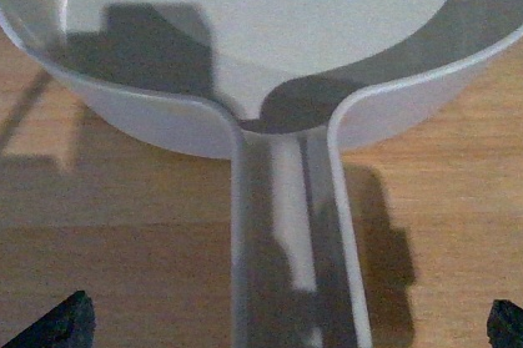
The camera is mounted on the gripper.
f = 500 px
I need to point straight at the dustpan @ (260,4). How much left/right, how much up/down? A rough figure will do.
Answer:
For the TCP to aim directly at the dustpan @ (260,4), the required in-plane correction is 0.00m left and 0.04m up.
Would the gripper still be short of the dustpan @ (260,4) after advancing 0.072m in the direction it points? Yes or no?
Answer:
yes
